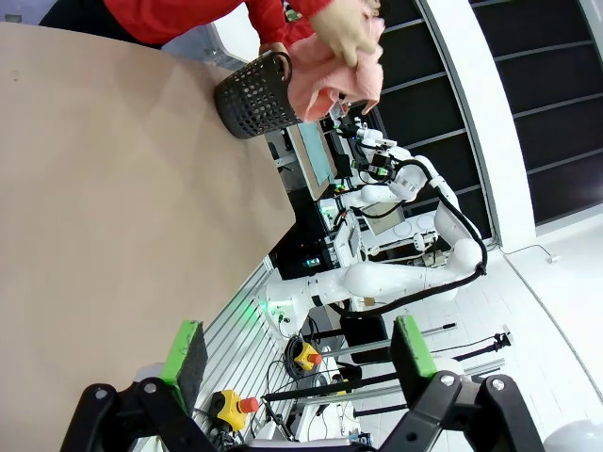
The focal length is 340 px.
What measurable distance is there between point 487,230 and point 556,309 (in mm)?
1944

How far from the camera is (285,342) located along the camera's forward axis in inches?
45.85

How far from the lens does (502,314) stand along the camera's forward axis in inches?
105.14

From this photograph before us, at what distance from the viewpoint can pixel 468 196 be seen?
13.342 ft

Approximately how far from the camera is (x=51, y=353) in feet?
0.993

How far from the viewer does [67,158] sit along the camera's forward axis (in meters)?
0.396

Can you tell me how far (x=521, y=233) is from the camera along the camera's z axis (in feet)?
12.188

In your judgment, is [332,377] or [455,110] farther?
[455,110]

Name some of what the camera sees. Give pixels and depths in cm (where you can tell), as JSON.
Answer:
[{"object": "towel", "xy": [330, 71]}, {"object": "basket", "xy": [252, 93], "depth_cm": 84.9}]

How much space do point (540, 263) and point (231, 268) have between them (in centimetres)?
360.9

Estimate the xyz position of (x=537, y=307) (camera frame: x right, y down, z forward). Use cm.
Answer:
(210.9, 68.0, 249.0)

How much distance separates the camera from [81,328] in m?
0.357

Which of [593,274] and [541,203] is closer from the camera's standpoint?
[593,274]

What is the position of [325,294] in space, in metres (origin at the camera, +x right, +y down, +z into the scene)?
(0.078, 0.202, 1.081)

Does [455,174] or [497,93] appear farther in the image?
[455,174]

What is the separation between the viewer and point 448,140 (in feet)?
12.946

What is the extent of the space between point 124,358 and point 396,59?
439.6 centimetres

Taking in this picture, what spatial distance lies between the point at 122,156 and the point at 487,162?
13.431 feet
